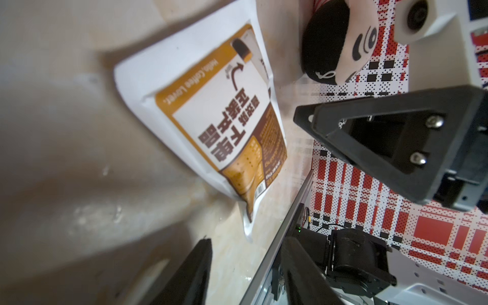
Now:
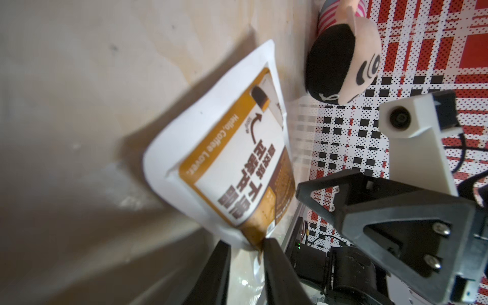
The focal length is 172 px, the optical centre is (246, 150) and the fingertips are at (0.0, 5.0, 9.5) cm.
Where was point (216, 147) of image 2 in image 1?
[194, 85]
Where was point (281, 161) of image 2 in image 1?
[266, 115]
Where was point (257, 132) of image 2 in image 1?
[238, 80]
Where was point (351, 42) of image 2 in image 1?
[346, 13]
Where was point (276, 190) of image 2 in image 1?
[261, 142]
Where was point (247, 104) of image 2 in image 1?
[228, 53]
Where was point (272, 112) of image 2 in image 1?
[254, 66]
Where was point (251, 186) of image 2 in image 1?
[234, 130]
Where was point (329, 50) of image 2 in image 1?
[324, 24]
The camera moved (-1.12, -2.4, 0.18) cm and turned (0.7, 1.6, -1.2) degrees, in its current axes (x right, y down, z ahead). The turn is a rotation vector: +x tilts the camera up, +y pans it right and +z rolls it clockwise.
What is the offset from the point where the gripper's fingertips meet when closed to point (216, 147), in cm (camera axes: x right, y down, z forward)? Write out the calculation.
Same point in image 1: (194, 85)
Lens distortion: small
Corrected for the turn = (194, 85) rotated by (-0.7, -1.6, 1.2) degrees = (190, 86)
Disparity in y = 86 - 147 = -61 px
Pixels from centre = 86 - 150 = -64 px
Depth = (focal length × move down - pixels from centre × move ahead) / disparity = (172 × (-2.4) - (-64) × 0.18) / (-61) = (-412.8 - (-11.52)) / (-61) = -401.28 / (-61) = 6.6 cm
Right of the camera = (x - centre x) × depth / focal length = (216 - 246) × 6.6 / 172 = -1.2 cm
Down from the camera = (y - centre y) × depth / focal length = (147 - 150) × 6.6 / 172 = -0.1 cm
From the fingertips = (right, down, depth) - fingertips = (-1.2, -0.1, 6.6) - (0.0, 5.0, 9.5) = (-1.2, -5.1, -2.9) cm
Between the fingers? no
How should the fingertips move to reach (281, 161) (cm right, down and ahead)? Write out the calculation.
Same point in image 1: (266, 115)
Lens distortion: small
Corrected for the turn = (266, 115) rotated by (-0.7, -1.6, 1.2) degrees = (262, 118)
Disparity in y = 118 - 161 = -43 px
Pixels from centre = 118 - 150 = -32 px
Depth = (focal length × move down - pixels from centre × move ahead) / disparity = (172 × (-2.4) - (-32) × 0.18) / (-43) = (-412.8 - (-5.76)) / (-43) = -407.04 / (-43) = 9.5 cm
Right of the camera = (x - centre x) × depth / focal length = (281 - 246) × 9.5 / 172 = 1.9 cm
Down from the camera = (y - centre y) × depth / focal length = (161 - 150) × 9.5 / 172 = 0.6 cm
From the fingertips = (right, down, depth) - fingertips = (1.9, 0.6, 9.5) - (0.0, 5.0, 9.5) = (1.9, -4.4, 0.0) cm
Between the fingers? no
